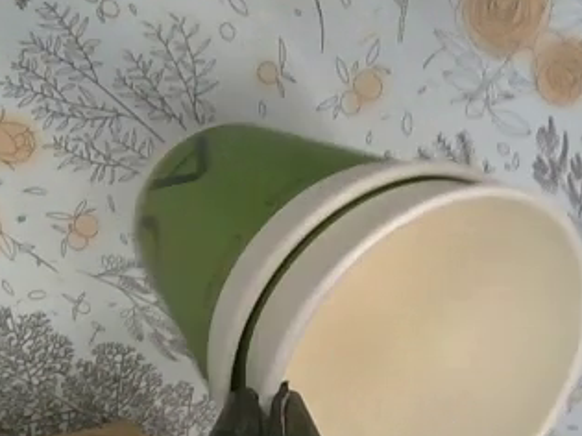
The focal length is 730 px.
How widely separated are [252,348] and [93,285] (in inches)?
7.20

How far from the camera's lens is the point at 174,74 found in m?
0.295

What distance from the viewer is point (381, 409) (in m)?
0.195

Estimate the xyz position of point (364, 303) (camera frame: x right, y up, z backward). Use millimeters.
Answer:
(21, -25, -205)

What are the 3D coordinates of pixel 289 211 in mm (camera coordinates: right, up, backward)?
(0, 1, -164)

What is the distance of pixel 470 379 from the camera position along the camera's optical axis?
0.636ft

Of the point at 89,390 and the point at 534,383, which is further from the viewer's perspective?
the point at 89,390

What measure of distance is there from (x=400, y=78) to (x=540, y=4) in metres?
0.066

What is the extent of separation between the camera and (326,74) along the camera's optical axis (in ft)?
1.007

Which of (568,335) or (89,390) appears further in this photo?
(89,390)

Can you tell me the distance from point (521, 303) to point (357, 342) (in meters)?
0.046

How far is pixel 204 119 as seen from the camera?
30.2 cm

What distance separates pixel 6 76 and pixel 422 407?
19.9 centimetres

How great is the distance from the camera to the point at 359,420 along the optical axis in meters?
0.191

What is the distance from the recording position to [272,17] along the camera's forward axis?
29.7cm

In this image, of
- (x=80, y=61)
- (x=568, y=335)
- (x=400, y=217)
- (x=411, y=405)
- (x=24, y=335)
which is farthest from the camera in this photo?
(x=24, y=335)

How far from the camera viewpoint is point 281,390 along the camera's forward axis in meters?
0.137

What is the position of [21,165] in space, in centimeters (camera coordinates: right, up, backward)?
(-10.8, 2.1, -29.2)

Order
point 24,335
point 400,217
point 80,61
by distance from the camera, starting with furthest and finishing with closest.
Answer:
1. point 24,335
2. point 80,61
3. point 400,217

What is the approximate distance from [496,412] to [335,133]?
0.518 feet

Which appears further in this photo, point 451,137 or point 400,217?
point 451,137

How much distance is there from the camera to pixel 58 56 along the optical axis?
11.20 inches

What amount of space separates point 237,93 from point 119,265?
87 mm
